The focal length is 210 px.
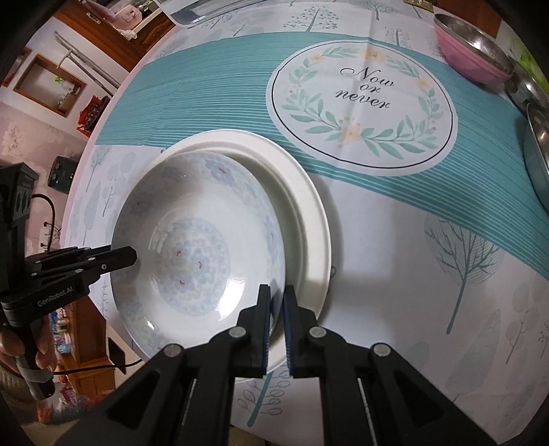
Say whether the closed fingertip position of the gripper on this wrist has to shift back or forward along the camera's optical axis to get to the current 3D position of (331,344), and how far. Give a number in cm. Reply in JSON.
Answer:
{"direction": "back", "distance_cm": 6.0}

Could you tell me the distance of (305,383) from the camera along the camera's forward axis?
0.14 meters

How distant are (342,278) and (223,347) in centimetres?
10.1

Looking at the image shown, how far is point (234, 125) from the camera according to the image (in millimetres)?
185

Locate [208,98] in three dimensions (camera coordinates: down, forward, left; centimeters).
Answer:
(-16.5, 20.3, 8.0)

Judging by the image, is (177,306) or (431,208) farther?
(177,306)

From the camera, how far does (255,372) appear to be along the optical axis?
2.56 inches

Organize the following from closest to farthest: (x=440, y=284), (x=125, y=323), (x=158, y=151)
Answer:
1. (x=440, y=284)
2. (x=125, y=323)
3. (x=158, y=151)

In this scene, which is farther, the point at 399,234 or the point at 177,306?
the point at 177,306

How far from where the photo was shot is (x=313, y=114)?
0.16 m

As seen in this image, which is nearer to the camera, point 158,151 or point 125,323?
point 125,323

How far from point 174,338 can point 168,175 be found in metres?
0.14

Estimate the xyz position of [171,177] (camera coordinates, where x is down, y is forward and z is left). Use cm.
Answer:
(-5.0, 16.1, 9.0)

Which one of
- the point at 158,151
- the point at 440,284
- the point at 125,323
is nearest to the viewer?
the point at 440,284

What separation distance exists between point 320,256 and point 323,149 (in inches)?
3.46

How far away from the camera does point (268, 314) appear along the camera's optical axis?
9.6cm

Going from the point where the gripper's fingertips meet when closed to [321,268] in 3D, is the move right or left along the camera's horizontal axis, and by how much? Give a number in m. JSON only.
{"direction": "right", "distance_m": 0.028}

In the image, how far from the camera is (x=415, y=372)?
5.0 centimetres

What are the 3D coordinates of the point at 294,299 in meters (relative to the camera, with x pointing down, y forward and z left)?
(0.032, 0.104, -0.010)

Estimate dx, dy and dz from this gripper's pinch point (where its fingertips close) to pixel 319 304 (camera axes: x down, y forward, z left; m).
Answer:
(0.009, 0.002, -0.028)

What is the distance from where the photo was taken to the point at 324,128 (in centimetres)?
16.0

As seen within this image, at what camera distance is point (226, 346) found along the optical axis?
6.8 cm

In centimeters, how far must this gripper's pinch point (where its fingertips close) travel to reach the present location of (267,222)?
4.6

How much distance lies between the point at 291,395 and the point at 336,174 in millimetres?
184

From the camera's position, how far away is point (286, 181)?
0.470 feet

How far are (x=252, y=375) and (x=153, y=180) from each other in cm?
17.2

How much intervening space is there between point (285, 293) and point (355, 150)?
0.404 feet
